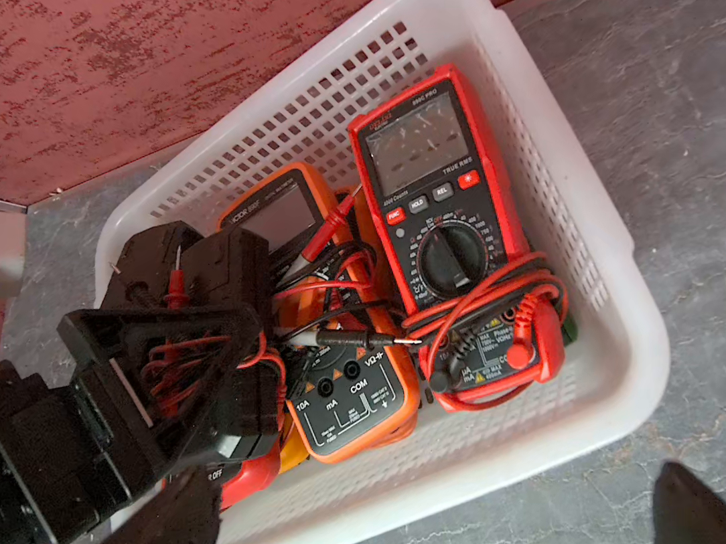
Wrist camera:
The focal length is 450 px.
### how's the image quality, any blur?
Mostly sharp, blurry dark shapes at bottom edge

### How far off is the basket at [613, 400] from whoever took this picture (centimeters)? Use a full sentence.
The camera sees the basket at [613, 400] at a depth of 17.7 centimeters.

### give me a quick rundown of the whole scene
A white perforated plastic basket sits on a grey, marbled-looking surface next to a worn reddish panel. Inside are handheld multimeters in red and orange cases, with red and black test leads tangled around them. Some bulky black equipment with more leads is on the left side.

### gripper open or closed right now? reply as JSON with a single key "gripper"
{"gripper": "open"}

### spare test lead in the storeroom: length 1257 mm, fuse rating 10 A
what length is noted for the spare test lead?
1257 mm

